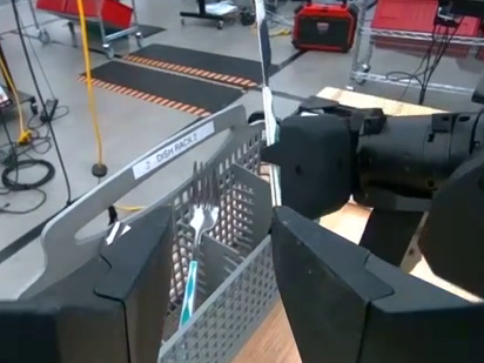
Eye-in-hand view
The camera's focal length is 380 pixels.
Fingertips to the fork at 204,219: how far? Use m. Use a full sentence.
The separation between the fingertips and the fork at 204,219 measures 0.250 meters.
